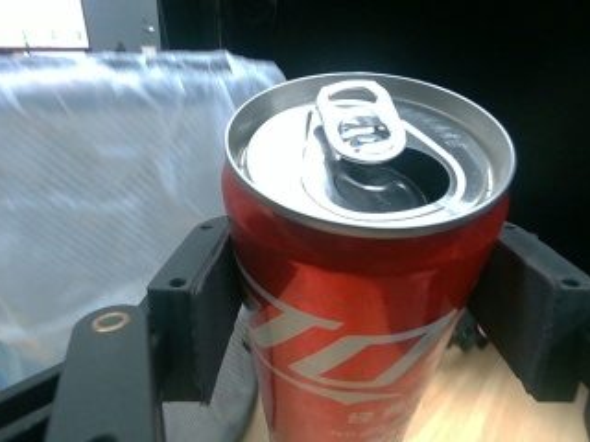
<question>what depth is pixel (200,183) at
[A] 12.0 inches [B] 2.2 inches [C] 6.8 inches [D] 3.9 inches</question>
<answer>C</answer>
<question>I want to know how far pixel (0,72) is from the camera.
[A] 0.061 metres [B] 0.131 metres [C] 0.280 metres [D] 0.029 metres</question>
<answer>B</answer>
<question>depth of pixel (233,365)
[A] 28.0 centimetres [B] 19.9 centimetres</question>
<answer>A</answer>
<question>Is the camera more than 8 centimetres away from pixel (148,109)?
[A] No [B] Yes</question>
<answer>B</answer>
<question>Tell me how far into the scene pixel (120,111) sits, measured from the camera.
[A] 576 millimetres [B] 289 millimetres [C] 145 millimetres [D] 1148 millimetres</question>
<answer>C</answer>
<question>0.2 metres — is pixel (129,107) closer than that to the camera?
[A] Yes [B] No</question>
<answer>A</answer>
